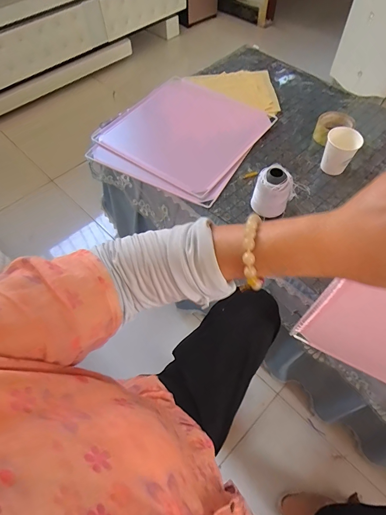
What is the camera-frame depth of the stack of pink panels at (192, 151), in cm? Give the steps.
Opposite edges: (94, 132), (224, 187)
Real size across the line of sight ≈ 35.9 cm
Apparent size = √((224 − 94)² + (187 − 132)²) = 141 px
Focal length ≈ 320 px
Distance from the camera = focal length × real size / apparent size = 320 × 35.9 / 141 = 81.5 cm
